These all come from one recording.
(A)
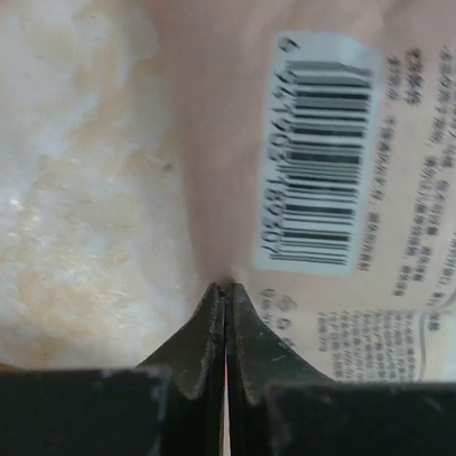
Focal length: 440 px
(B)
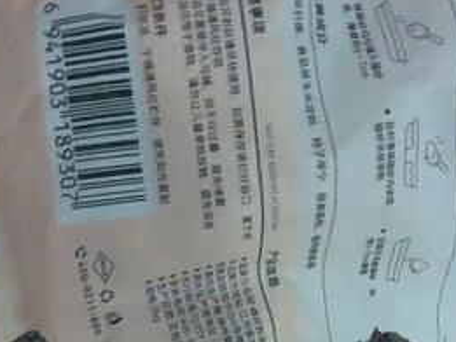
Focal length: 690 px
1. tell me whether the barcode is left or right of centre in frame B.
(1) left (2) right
1
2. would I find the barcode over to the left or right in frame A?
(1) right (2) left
1
